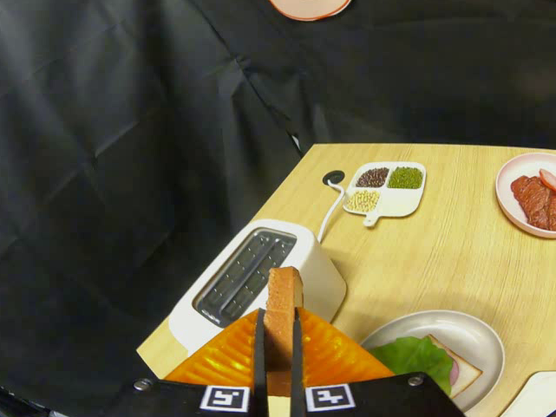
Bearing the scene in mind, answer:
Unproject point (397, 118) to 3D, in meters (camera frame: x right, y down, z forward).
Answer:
(0.345, -0.294, 0.729)

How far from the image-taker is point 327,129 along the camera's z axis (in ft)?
3.309

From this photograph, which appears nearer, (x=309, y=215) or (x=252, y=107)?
(x=309, y=215)

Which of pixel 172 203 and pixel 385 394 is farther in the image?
pixel 172 203

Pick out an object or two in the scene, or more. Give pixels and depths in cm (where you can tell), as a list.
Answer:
- white toaster (258, 278): 29.0 cm
- bread slice (462, 369): 21.5 cm
- white tray (536, 400)

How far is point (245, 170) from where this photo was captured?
1.017m

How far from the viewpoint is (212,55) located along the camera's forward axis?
0.832m

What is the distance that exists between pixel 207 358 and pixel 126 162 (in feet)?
2.668

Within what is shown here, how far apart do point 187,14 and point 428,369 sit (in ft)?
3.929

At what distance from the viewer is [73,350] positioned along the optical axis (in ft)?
2.146

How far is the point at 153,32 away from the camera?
0.692 metres

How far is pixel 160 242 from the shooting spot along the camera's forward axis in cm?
87.3

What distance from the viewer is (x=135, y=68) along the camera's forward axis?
2.283 feet

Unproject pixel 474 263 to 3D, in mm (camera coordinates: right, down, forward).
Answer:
(284, 95, 335)

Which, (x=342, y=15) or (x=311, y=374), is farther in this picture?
(x=342, y=15)

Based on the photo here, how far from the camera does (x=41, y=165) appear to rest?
56.9 centimetres

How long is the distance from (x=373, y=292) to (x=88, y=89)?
0.902 meters

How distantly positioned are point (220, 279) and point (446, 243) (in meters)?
0.336
